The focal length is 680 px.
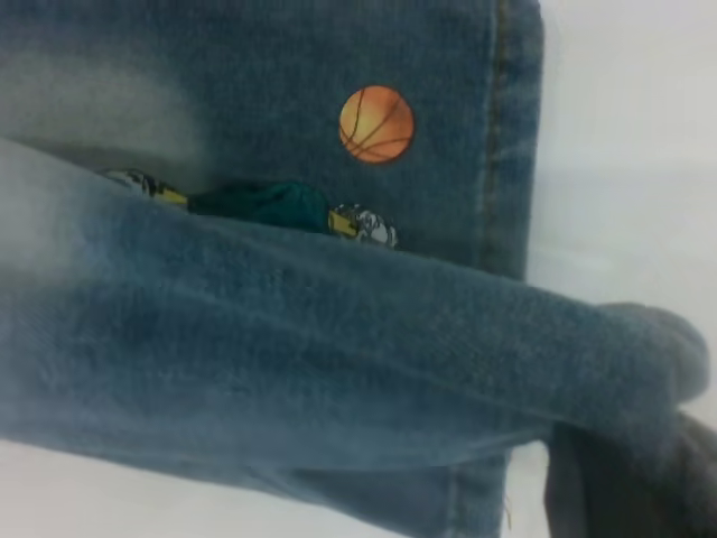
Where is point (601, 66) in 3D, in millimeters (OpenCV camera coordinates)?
(94, -79, 259)

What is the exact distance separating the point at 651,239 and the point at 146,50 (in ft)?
0.694

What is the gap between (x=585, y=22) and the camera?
0.856 ft

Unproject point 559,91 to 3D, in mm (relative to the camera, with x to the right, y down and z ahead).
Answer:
(79, -71, 263)

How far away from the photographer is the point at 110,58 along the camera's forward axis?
281mm

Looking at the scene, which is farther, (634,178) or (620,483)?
(634,178)

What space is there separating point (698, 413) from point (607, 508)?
0.639 feet

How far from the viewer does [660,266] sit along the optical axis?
0.845ft

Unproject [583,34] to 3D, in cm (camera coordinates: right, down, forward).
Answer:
(8.7, -9.2, 26.1)

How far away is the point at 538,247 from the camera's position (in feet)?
0.880

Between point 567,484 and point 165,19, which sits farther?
point 165,19

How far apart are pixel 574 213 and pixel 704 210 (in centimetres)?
4.5

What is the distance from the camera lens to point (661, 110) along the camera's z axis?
256 millimetres

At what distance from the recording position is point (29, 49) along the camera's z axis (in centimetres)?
28.5

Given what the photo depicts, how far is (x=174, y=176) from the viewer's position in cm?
26.9

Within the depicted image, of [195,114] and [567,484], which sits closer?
[567,484]

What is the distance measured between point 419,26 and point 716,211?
13.1 centimetres

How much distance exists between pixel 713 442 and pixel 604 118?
0.176 m

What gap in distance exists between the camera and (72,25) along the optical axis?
28.3cm

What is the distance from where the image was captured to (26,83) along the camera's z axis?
0.935 feet

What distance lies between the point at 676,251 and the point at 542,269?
0.048 metres
